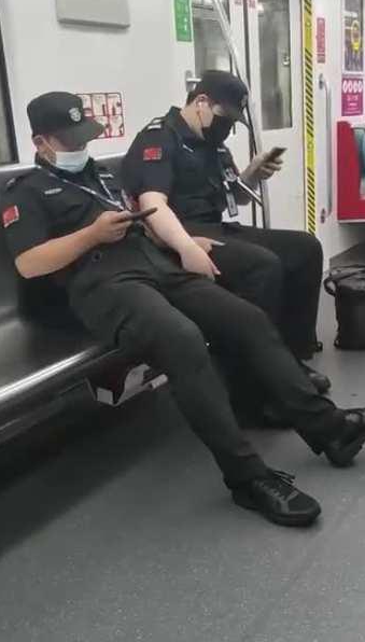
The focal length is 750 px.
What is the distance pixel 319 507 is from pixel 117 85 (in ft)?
7.27

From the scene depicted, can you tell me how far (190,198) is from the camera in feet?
9.72

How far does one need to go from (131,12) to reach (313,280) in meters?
1.59

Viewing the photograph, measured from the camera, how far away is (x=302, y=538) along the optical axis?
215 centimetres

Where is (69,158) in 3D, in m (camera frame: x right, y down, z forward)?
(-0.38, -0.54, 2.49)

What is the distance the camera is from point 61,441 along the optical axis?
289 centimetres

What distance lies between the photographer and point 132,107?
11.9ft

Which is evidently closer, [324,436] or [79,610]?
[79,610]

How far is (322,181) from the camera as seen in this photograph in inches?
215

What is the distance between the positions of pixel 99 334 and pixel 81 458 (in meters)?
0.59

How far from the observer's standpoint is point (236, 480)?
225 cm

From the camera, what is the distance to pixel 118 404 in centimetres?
293

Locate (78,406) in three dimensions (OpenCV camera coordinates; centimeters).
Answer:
(-44, 36, 319)

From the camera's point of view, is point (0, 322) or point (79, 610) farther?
point (0, 322)

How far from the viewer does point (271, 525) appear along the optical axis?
2219 mm

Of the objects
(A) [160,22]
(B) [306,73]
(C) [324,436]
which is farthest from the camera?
(B) [306,73]

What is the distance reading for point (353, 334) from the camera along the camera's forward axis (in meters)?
3.65

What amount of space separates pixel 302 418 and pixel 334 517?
32 cm

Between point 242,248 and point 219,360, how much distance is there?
0.45m

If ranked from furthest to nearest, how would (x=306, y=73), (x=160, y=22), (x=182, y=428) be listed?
(x=306, y=73) → (x=160, y=22) → (x=182, y=428)

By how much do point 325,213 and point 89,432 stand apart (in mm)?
3203

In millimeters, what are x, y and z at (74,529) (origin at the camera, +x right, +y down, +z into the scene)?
(-326, 631, 2292)

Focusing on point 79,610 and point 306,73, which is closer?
point 79,610
